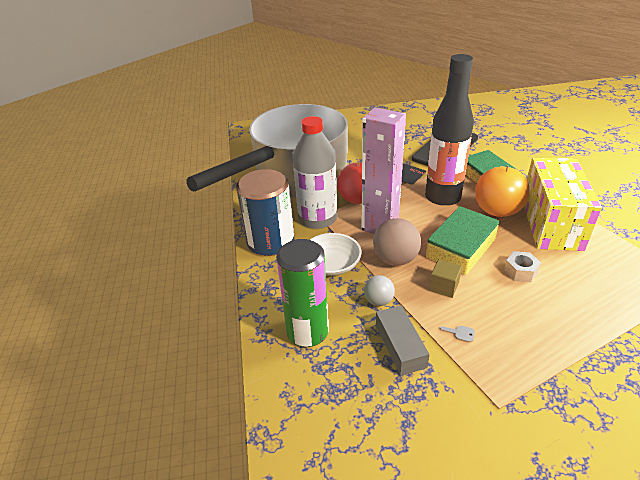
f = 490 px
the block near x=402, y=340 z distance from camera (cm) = 57
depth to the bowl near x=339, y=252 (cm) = 73
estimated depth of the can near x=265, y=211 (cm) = 68
